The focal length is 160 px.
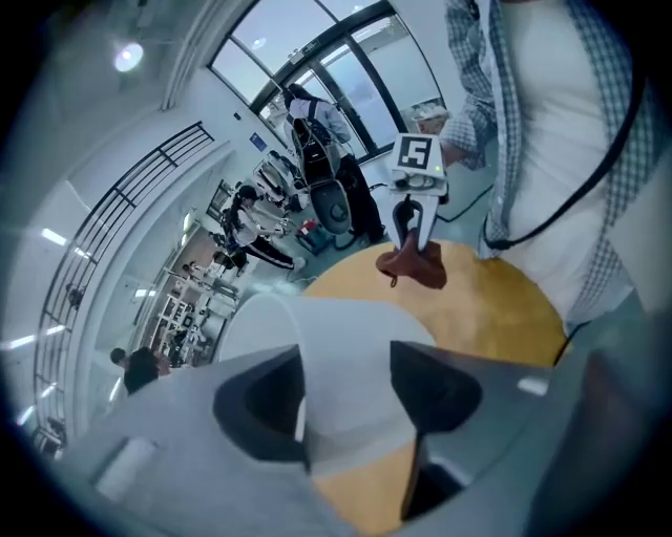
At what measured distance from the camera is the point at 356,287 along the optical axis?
21.95 inches

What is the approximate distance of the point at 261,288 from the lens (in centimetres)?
275.5

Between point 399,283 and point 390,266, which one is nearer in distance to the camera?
point 390,266

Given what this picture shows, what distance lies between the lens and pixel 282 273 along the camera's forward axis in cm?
253.0

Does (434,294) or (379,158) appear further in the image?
(379,158)

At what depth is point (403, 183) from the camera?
230 millimetres

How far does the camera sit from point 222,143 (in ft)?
8.476

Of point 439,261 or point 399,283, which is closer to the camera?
point 439,261

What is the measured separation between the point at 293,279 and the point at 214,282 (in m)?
2.572

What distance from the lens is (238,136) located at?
2567 millimetres

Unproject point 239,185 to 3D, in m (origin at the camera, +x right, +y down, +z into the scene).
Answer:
(-2.769, -2.300, 3.635)

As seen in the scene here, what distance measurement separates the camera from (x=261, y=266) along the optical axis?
3.330m

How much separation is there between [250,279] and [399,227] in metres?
3.919

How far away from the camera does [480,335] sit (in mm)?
266

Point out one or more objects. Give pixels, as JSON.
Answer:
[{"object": "white conical lampshade", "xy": [348, 357]}]

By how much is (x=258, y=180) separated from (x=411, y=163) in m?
4.204

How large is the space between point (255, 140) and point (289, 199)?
159.6cm

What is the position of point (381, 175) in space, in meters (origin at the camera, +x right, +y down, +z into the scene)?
(0.661, -1.480, 2.267)
